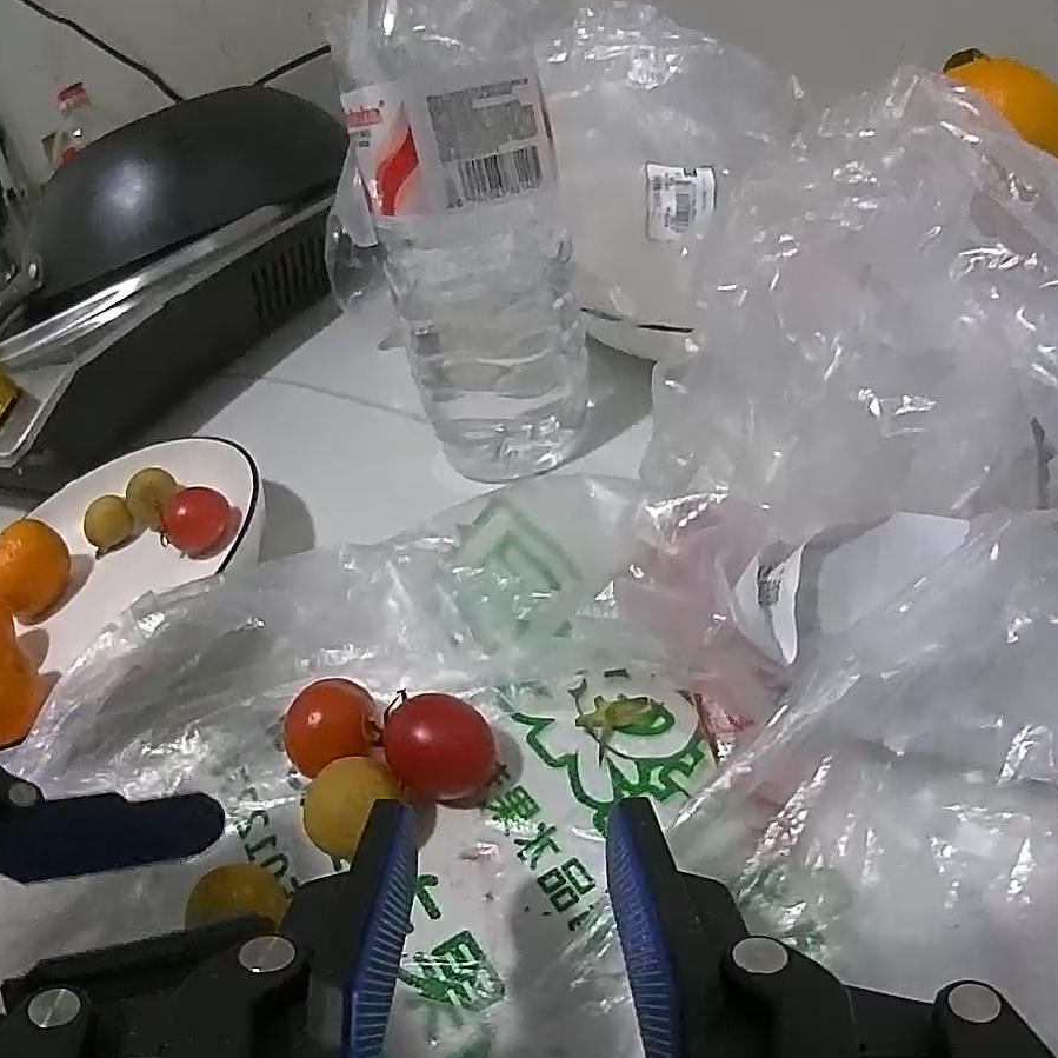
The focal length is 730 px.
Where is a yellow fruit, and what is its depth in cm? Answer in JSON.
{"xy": [345, 790], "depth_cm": 16.4}
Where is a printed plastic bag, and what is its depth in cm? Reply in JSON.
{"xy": [940, 321], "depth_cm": 11.2}
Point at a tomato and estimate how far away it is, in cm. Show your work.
Location: (437, 742)
Opposite edges: (383, 747), (496, 747)
Size in pixels = 496 - 383 = 113 px
True size ≈ 2.8 cm
Distance = focal length * true size / size in pixels = 730 * 2.8 / 113 = 18.1 cm
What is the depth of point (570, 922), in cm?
15.4
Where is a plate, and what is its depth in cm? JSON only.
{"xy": [110, 583], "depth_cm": 27.8}
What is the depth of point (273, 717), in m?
0.209
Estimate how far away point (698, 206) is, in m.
0.255
